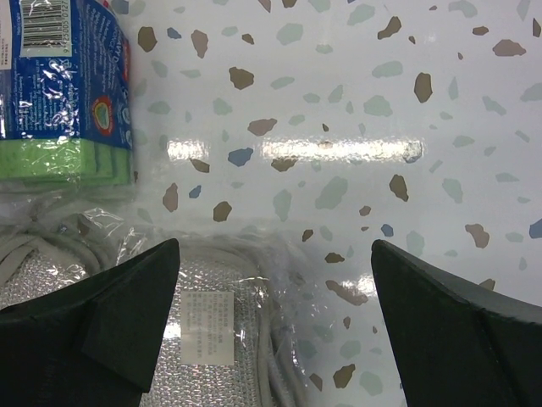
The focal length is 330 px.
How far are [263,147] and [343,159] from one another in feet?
0.188

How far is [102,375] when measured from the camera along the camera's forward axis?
84mm

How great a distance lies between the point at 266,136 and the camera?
0.784ft

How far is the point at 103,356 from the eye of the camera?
0.085m

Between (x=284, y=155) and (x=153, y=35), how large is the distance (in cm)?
13.3

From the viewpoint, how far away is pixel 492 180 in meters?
0.226

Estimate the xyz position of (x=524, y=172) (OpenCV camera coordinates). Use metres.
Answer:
(0.168, -0.025, 0.225)

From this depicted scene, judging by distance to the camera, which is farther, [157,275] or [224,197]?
[224,197]

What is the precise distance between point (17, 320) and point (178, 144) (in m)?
0.198

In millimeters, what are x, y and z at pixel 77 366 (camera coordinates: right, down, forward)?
(-45, 35, 74)

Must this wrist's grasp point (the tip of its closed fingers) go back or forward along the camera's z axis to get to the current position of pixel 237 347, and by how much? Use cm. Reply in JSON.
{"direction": "forward", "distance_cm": 3.3}

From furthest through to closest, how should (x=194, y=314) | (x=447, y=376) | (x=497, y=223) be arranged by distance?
(x=497, y=223) > (x=194, y=314) > (x=447, y=376)

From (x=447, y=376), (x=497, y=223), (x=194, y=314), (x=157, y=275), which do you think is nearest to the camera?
(x=447, y=376)

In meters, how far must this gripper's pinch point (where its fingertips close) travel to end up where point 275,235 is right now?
0.090

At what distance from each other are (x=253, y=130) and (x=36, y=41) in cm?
13.5

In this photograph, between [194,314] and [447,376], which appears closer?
[447,376]

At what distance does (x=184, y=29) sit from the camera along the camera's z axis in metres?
0.243

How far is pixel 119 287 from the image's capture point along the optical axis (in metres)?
0.093

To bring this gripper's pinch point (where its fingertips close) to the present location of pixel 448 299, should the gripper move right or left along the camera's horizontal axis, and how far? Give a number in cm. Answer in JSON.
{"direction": "right", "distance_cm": 4.4}

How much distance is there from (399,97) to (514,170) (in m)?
0.093

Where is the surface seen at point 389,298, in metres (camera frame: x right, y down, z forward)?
(0.042, 0.034, 0.125)

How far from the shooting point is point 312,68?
23.5 centimetres

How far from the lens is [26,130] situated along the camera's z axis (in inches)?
7.30

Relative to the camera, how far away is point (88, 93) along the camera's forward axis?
196 mm

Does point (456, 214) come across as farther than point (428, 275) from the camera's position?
Yes

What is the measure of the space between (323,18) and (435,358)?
0.227 metres

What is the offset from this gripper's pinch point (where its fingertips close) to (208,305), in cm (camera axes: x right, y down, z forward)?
(-3.7, 3.5, 3.4)
